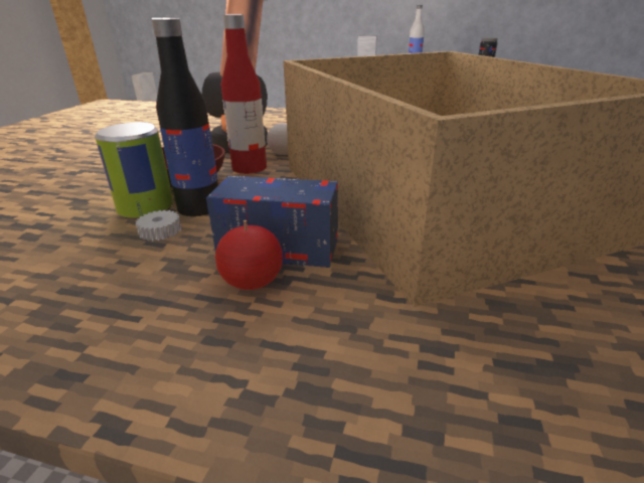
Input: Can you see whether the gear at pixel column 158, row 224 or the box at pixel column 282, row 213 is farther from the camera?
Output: gear
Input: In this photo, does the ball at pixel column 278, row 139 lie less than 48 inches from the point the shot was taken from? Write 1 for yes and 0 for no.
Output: 1
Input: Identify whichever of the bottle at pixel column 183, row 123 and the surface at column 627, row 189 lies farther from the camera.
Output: bottle at pixel column 183, row 123
